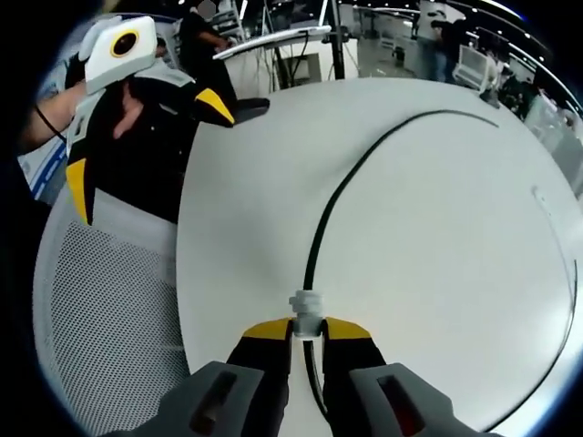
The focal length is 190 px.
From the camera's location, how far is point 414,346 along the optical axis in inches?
4.40

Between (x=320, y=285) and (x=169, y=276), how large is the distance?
0.184 meters

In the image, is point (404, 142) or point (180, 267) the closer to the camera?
point (180, 267)

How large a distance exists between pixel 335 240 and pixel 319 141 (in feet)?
0.482

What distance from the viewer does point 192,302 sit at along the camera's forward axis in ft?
0.516

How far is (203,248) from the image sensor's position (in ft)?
0.610

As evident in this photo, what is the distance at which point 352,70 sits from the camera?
1.359m

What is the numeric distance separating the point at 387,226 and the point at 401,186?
0.056 m

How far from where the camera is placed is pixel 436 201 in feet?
0.565

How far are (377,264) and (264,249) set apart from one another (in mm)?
101

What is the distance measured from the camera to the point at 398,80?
1.189 feet

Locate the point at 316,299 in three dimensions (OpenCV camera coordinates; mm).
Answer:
(10, 44, 111)

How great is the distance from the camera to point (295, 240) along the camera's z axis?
0.175m

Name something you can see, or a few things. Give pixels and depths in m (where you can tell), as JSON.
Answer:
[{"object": "white cable gland", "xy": [307, 307]}, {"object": "black cable", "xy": [336, 195]}, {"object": "worktop", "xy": [438, 273], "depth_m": 0.137}]

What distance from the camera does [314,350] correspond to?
126mm

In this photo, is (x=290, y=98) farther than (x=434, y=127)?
Yes

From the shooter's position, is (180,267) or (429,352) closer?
(429,352)

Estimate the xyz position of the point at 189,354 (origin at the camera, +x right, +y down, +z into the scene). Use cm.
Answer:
(-10.6, 12.2, 13.0)
